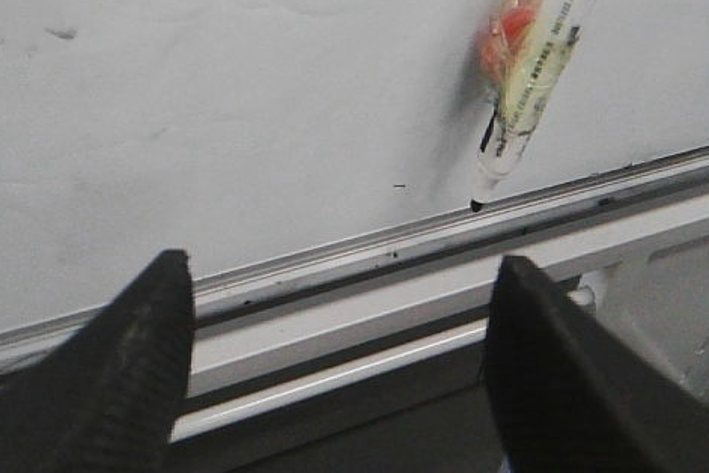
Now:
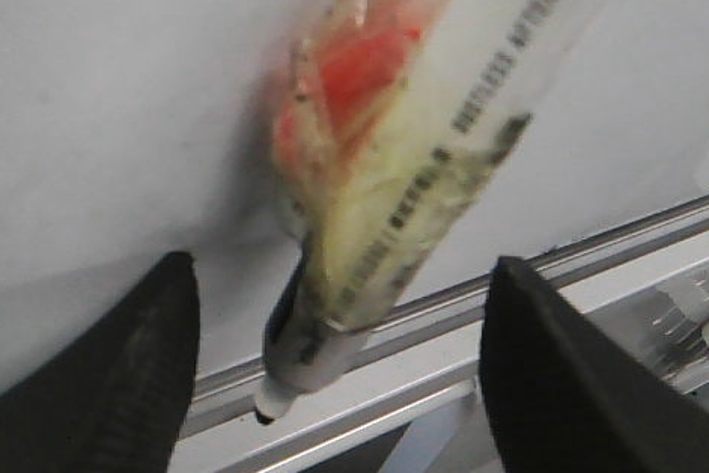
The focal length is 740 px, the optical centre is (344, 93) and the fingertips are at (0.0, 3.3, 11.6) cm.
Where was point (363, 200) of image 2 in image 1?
[520, 69]
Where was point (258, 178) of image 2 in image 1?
[474, 81]
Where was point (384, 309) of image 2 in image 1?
[531, 121]
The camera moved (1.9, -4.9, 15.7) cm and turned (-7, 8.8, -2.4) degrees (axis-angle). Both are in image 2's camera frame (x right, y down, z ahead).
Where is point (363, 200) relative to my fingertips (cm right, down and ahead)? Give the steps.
In image 1: (520, 69)
Lens distortion: small
Without the rotation = (520, 69) rotated by (7, -8.8, 2.4) degrees = (407, -16)
Shift in y = -16 - 200 = -216 px
Pixels from centre = -16 - 93 = -109 px
Depth = (focal length * move down - pixels from centre * move ahead) / shift = (740 * (-4.9) - (-109) * 15.7) / (-216) = (-3626 - (-1711.3)) / (-216) = -1914.7 / (-216) = 8.9 cm
Right of the camera = (x - centre x) * depth / focal length = (363 - 344) * 8.9 / 740 = 0.2 cm
Down from the camera = (y - centre y) * depth / focal length = (200 - 93) * 8.9 / 740 = 1.3 cm
From the fingertips = (right, down, depth) - fingertips = (0.2, 1.3, 8.9) - (0.0, 3.3, 11.6) = (0.2, -2.0, -2.7) cm
Between the fingers? no
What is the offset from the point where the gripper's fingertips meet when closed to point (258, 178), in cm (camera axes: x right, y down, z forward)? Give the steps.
In image 1: (474, 81)
Lens distortion: small
Without the rotation = (474, 81) rotated by (7, -8.8, 2.4) degrees = (362, -6)
Shift in y = -6 - 178 = -184 px
Pixels from centre = -6 - 93 = -99 px
Depth = (focal length * move down - pixels from centre * move ahead) / shift = (740 * (-4.9) - (-99) * 15.7) / (-184) = (-3626 - (-1554.3)) / (-184) = -2071.7 / (-184) = 11.3 cm
Right of the camera = (x - centre x) * depth / focal length = (258 - 344) * 11.3 / 740 = -1.3 cm
Down from the camera = (y - centre y) * depth / focal length = (178 - 93) * 11.3 / 740 = 1.3 cm
From the fingertips = (right, down, depth) - fingertips = (-1.3, 1.3, 11.3) - (0.0, 3.3, 11.6) = (-1.3, -2.0, -0.3) cm
Between the fingers? no
